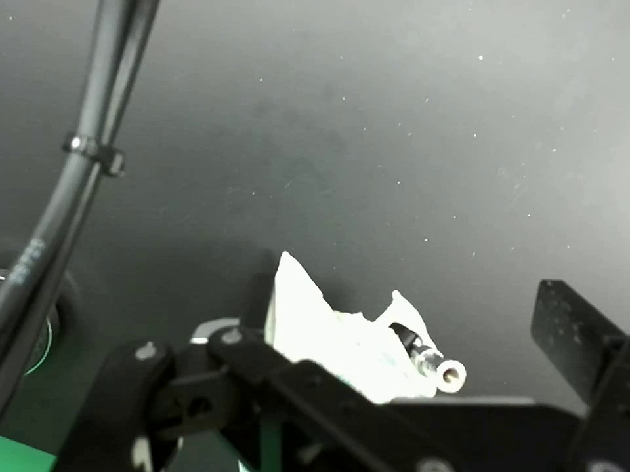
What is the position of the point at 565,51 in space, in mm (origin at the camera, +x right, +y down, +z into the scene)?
(199, -147, 383)

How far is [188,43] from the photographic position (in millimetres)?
362

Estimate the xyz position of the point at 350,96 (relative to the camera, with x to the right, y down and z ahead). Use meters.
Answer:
(0.028, -0.110, 0.380)

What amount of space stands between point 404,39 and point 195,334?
0.969 ft

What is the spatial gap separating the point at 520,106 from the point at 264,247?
0.789 ft

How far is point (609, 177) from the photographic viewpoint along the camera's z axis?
414mm

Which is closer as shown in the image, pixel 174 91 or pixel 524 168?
pixel 174 91

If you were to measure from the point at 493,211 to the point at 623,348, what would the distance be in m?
0.314

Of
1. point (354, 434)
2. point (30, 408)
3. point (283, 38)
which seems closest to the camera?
point (354, 434)

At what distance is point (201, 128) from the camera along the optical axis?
1.241 feet

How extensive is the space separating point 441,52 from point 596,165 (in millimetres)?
167

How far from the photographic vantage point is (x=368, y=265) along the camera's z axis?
41.8 centimetres

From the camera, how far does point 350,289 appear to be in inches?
16.66

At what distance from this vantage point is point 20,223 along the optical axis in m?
0.388

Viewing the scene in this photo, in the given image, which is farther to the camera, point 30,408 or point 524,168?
point 30,408

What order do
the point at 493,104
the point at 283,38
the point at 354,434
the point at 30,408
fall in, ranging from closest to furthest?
the point at 354,434 < the point at 283,38 < the point at 493,104 < the point at 30,408

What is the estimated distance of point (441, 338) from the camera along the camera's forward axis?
444 mm

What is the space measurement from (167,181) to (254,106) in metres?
0.092

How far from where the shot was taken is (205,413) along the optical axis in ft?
0.377

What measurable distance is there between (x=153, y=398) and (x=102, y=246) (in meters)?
0.332

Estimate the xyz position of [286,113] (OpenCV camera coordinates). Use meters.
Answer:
(-0.023, -0.097, 0.380)

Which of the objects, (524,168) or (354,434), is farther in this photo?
(524,168)

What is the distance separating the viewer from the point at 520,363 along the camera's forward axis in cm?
45.8
